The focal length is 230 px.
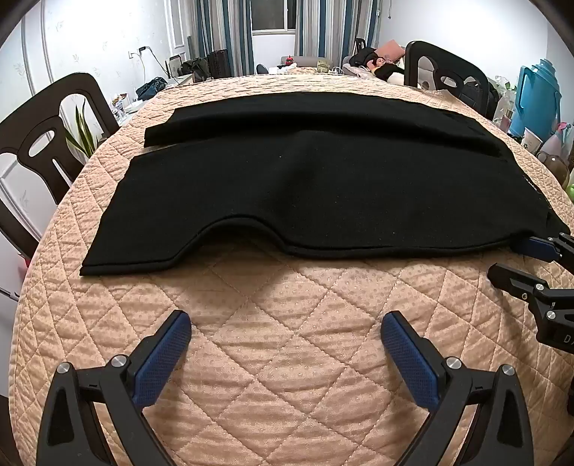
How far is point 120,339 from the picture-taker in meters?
0.10

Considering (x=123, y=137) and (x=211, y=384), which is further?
(x=123, y=137)

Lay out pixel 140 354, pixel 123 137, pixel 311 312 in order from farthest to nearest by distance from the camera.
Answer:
pixel 123 137 → pixel 311 312 → pixel 140 354

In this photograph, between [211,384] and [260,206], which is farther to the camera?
[260,206]

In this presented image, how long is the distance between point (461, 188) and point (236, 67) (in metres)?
4.26

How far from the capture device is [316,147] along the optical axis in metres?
0.20

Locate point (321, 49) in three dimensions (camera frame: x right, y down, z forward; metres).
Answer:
(0.613, -3.260, 3.095)

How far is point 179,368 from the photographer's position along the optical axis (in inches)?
3.54

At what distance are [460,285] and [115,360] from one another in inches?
7.48

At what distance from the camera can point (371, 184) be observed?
173mm

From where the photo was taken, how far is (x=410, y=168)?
7.54 inches

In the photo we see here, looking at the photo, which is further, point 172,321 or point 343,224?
point 343,224

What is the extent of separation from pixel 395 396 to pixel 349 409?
0.02 m

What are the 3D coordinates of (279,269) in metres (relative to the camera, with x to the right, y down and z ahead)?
(-0.004, 0.020, 0.128)

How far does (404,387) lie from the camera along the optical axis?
0.08 meters

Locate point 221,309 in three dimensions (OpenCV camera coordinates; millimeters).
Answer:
(-34, 40, 112)

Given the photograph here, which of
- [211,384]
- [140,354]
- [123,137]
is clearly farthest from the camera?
[123,137]

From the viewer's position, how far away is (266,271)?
12.8 centimetres

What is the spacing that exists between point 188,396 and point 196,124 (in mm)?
246

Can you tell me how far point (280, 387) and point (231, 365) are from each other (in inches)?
1.00

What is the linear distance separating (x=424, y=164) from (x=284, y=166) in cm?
15.0

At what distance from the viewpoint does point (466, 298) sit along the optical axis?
0.11m

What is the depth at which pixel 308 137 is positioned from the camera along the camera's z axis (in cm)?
20.8
